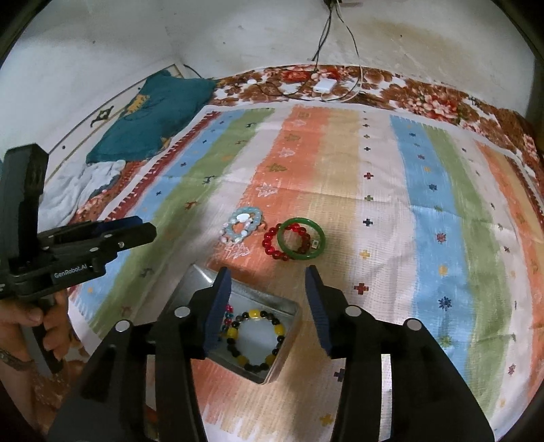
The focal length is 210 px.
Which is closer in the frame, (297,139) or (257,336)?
(257,336)

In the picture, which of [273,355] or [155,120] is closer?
[273,355]

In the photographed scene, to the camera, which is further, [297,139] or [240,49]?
[240,49]

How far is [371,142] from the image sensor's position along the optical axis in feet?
1.485

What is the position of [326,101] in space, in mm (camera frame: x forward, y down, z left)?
(635, -432, -198)

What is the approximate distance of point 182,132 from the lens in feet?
2.234

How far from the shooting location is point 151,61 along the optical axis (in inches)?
29.88

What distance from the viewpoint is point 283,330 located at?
9.24 inches

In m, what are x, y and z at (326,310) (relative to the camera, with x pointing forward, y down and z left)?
(0.081, 0.037, -0.023)

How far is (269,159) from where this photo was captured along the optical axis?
465mm

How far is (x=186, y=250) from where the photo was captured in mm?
338

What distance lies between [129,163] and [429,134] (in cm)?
100.7

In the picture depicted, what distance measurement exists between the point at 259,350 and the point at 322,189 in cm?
29.1

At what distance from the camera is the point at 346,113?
0.560 metres

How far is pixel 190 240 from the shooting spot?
1.154 feet

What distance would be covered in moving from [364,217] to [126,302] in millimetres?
430

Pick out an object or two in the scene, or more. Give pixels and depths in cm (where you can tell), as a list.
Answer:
- yellow-and-black bead bracelet [256, 340]
- green bangle [301, 240]
- pale blue-and-white bracelet [242, 223]
- red bead bracelet [272, 245]
- metal tin [292, 326]: 18.3 cm

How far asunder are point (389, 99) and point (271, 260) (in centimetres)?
73.3
